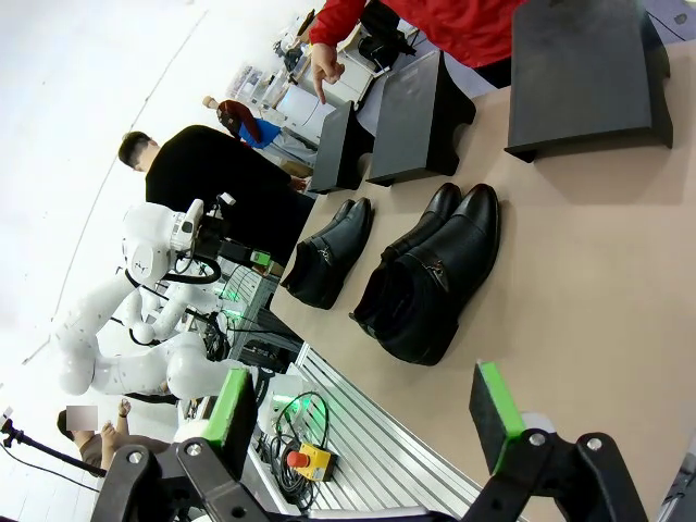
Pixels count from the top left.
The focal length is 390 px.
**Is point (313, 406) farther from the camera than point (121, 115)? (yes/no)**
no

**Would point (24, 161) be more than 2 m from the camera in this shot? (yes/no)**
yes

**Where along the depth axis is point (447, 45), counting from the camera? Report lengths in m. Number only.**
0.82

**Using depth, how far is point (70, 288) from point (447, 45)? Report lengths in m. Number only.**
5.35

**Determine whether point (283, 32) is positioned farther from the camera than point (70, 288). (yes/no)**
yes

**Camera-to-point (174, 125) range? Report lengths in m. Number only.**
4.88

